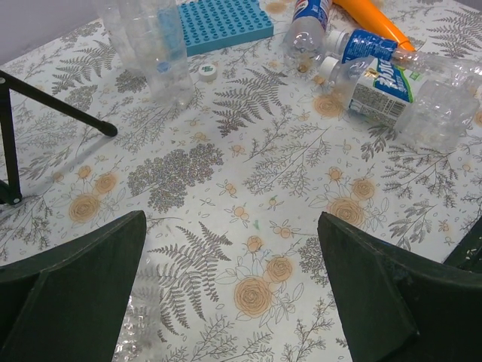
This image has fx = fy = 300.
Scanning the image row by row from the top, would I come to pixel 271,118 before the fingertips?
yes
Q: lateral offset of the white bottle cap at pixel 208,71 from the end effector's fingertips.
left: 4.4 centimetres
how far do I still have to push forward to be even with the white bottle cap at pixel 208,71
35.8 centimetres
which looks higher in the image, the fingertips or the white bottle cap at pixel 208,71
the white bottle cap at pixel 208,71
